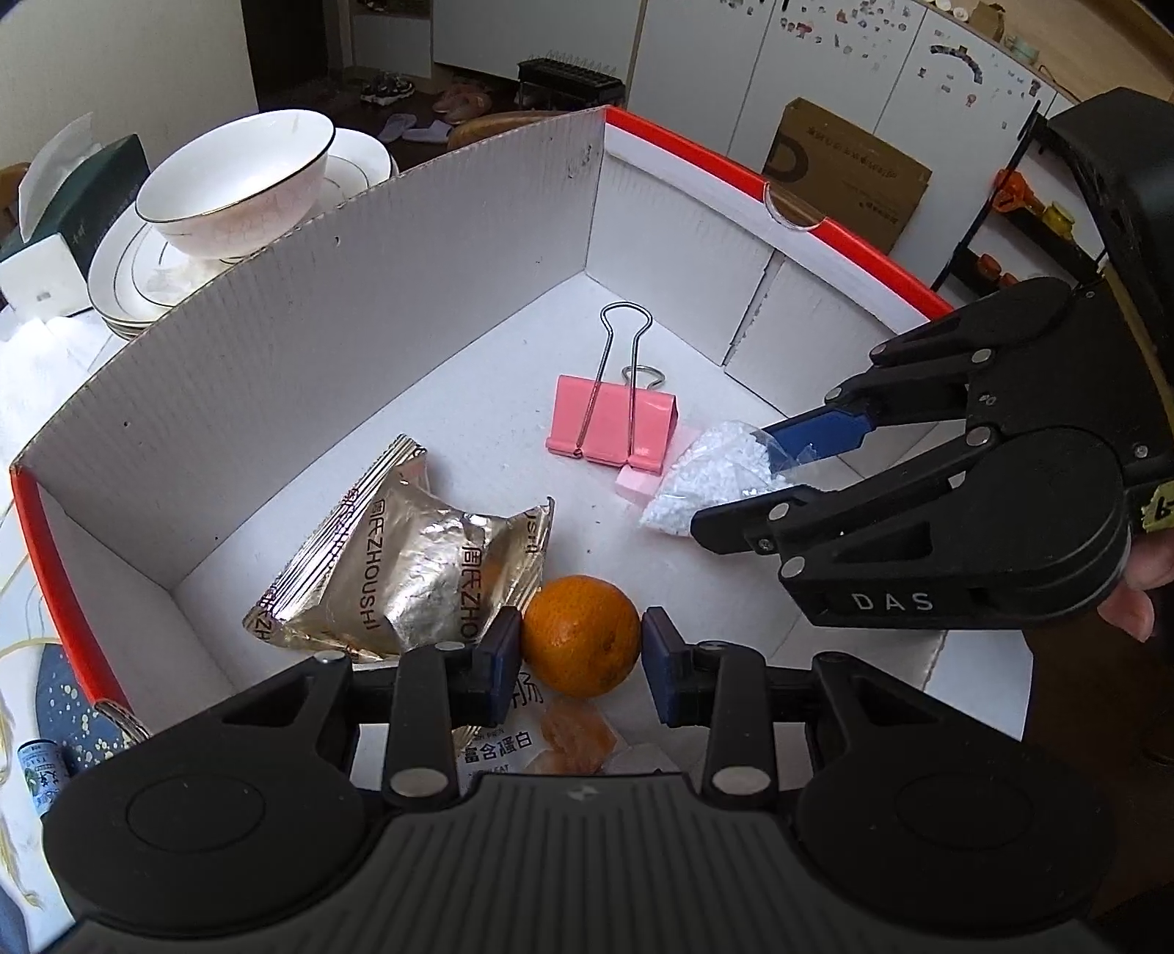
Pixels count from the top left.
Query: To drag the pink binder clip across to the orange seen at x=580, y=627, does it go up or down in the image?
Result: Down
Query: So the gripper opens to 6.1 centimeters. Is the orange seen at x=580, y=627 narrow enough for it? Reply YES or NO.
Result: YES
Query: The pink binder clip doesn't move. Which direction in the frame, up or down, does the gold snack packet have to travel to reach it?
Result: Up
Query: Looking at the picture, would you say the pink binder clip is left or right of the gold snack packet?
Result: Right
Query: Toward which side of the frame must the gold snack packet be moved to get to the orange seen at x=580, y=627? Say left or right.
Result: Right
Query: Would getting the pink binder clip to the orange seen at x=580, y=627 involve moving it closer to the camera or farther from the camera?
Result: Closer
